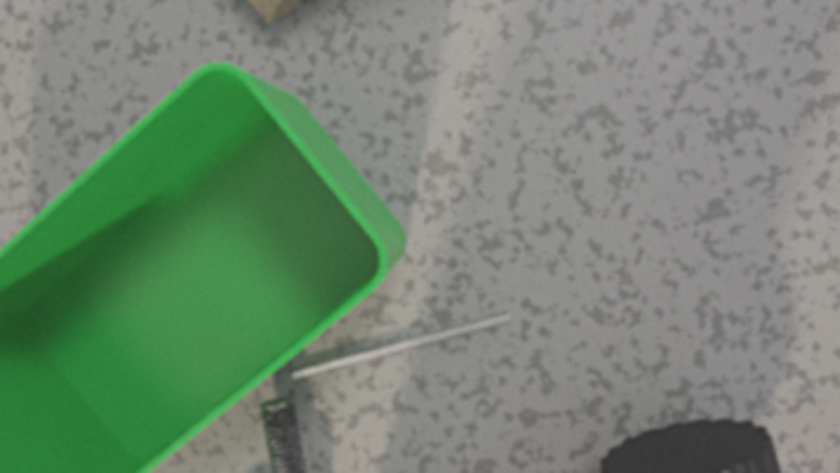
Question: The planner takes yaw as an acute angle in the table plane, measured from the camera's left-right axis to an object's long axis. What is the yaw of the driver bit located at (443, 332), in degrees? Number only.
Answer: 16

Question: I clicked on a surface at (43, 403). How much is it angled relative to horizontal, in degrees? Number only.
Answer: 90

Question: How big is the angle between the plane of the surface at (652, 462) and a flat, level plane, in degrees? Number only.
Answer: 90

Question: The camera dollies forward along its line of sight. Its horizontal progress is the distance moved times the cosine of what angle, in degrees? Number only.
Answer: 85

